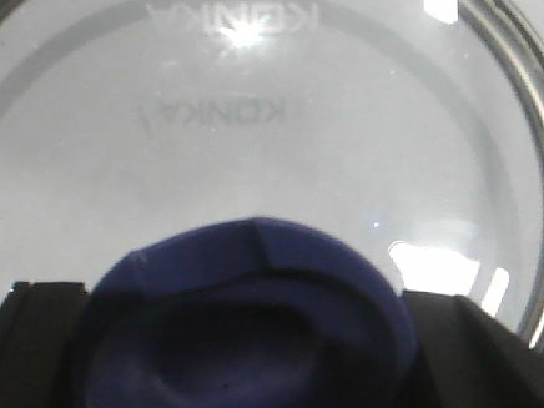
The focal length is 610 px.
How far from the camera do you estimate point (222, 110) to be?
16.8 centimetres

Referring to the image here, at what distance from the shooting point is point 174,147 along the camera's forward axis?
17.0 cm

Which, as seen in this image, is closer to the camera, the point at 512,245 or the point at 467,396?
the point at 467,396

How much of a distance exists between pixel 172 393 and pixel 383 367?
0.033m

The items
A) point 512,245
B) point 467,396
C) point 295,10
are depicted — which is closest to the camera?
point 467,396

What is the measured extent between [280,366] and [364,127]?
9.3 cm

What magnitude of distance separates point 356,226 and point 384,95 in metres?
0.038

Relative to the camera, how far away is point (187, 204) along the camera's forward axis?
17.5 centimetres

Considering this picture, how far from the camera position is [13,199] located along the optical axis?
0.171 metres

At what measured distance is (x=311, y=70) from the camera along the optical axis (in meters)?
0.167

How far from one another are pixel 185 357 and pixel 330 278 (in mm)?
26

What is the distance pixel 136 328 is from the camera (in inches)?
3.53

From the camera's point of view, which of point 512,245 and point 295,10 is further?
point 512,245

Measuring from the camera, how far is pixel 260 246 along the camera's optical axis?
3.37 inches

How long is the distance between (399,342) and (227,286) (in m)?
0.028

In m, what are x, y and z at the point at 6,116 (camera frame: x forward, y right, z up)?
(0.165, -0.073, 0.024)

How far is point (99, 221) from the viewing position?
0.174 m

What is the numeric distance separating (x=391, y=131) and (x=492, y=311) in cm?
6.3

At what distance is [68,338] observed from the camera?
0.298ft

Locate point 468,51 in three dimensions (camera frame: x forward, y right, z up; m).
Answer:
(0.169, 0.053, 0.041)

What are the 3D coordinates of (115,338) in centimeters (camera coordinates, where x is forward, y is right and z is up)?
(8.9, -2.3, -2.0)

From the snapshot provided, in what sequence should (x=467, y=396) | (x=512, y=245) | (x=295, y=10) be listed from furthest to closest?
(x=512, y=245) → (x=295, y=10) → (x=467, y=396)

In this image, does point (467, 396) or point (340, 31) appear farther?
point (340, 31)
